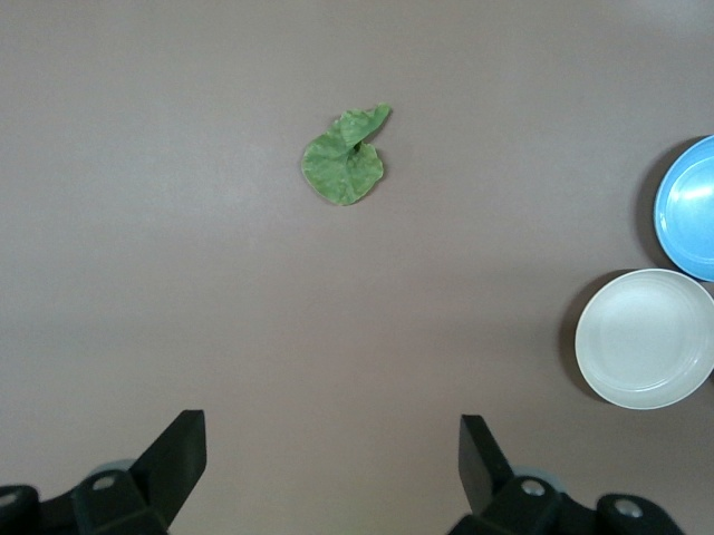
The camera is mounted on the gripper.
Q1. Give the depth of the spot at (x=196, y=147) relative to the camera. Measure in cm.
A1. 58.9 centimeters

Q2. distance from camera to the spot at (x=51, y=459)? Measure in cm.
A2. 65.0 centimeters

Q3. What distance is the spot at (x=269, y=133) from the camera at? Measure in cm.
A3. 58.5 centimeters

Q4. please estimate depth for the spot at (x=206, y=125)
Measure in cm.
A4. 58.5 centimeters

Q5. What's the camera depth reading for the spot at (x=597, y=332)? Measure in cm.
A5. 60.2 centimeters

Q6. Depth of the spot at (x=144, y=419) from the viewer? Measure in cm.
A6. 64.0 centimeters

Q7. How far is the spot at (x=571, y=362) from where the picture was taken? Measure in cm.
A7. 61.6 centimeters

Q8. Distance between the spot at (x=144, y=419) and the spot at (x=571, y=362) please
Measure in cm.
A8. 63.2 centimeters

